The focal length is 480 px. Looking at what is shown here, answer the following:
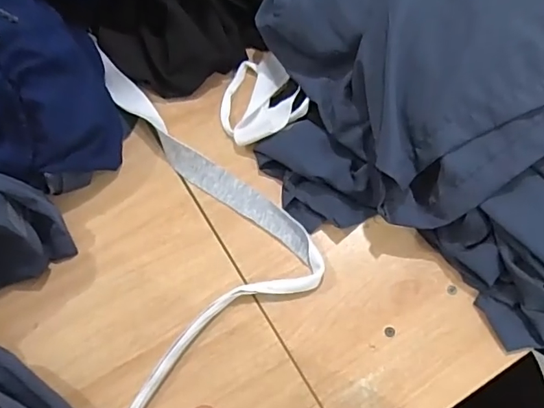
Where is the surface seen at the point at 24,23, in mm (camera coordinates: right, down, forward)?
(-234, -171, 457)

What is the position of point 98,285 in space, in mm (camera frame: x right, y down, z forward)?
(-156, 73, 438)

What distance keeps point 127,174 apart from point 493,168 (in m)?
0.339

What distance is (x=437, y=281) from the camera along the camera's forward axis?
422 mm

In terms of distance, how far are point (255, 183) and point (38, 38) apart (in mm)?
236

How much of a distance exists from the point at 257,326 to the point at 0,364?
0.668ft

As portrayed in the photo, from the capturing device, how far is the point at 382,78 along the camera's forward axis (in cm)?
41.1

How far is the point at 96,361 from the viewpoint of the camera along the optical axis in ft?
1.360

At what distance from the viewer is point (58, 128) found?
437 mm

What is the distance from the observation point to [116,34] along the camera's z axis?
0.536m

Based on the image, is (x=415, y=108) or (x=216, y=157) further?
(x=216, y=157)

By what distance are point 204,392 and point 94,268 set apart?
5.97 inches

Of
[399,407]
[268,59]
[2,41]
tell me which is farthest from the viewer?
[268,59]

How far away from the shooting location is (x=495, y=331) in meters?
0.397

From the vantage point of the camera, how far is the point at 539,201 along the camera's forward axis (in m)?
0.384

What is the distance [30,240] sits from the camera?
0.417 m

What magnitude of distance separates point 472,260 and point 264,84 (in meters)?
0.270

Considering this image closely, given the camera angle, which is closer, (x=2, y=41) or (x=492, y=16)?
(x=492, y=16)

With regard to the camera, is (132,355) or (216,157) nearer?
(132,355)

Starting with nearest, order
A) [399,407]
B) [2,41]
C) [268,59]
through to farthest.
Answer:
[399,407] → [2,41] → [268,59]

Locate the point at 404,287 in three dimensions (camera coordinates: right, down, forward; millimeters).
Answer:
(115, 72, 422)

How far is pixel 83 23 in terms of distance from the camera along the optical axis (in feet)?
1.714

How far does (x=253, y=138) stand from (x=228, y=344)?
19.5cm
